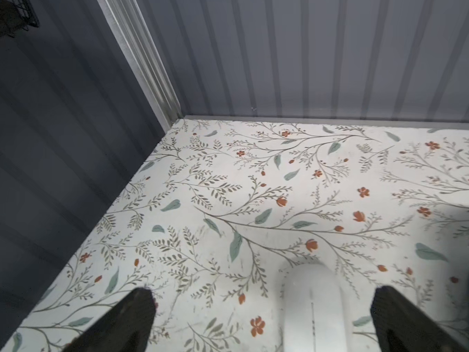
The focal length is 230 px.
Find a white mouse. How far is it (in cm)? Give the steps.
Position in the image: (314, 314)
Opposite edges: (282, 320), (346, 318)
Apparent size = sqrt((346 - 282)**2 + (320 - 318)**2) = 64 px
Real size ~ 5.9 cm
Distance = focal length * real size / apparent size = 230 * 5.9 / 64 = 21.2 cm
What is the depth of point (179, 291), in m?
0.279
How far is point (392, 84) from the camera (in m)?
0.403
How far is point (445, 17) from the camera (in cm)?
32.3
